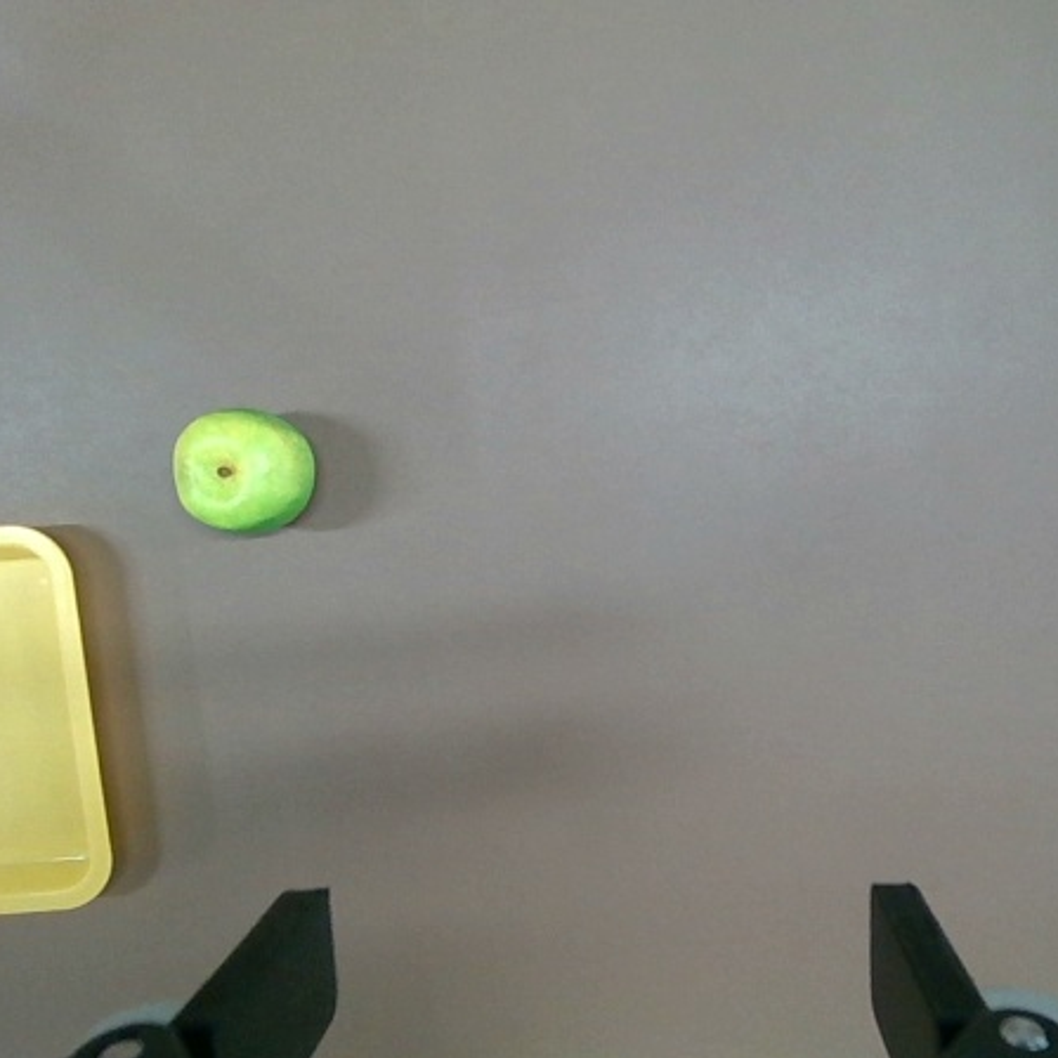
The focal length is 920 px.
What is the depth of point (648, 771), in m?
0.647
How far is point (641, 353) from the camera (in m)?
0.613
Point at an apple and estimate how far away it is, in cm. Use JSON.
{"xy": [246, 473], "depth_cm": 55.1}
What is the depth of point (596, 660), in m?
0.637
